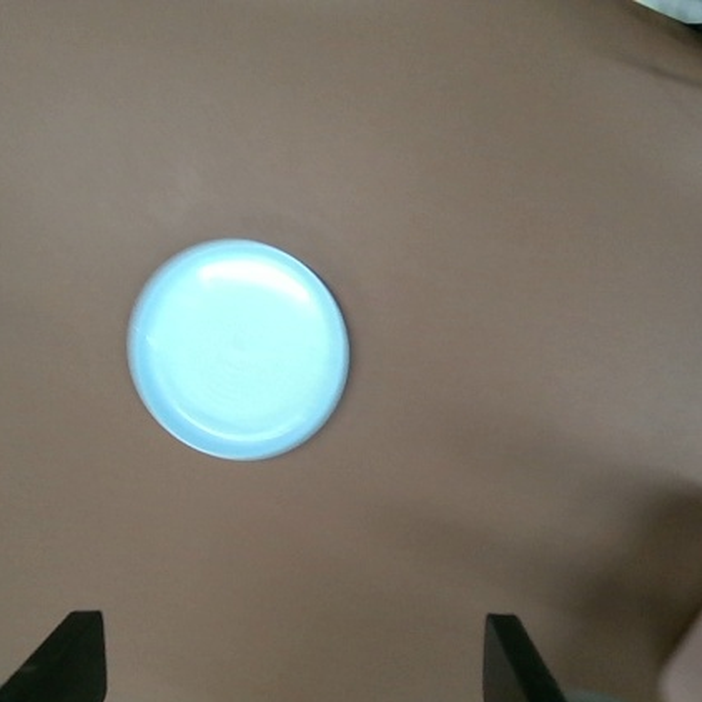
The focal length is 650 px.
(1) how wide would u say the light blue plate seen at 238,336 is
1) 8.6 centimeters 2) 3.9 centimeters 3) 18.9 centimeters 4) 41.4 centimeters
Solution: 3
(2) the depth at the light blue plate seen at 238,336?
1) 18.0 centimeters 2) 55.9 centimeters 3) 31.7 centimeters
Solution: 2
